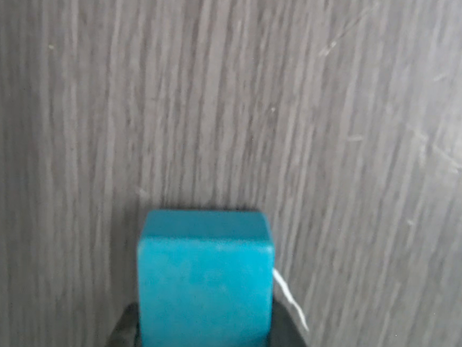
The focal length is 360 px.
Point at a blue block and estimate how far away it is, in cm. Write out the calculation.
Position in the image: (205, 263)
Opposite edges: (141, 332), (268, 332)
Size in the image = 268 - 141 = 127 px
Real size ≈ 2.7 cm
Depth = focal length · real size / size in the image = 360 · 2.7 / 127 = 7.7 cm
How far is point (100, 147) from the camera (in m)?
0.086
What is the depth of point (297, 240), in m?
0.086
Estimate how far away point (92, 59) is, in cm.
8.2
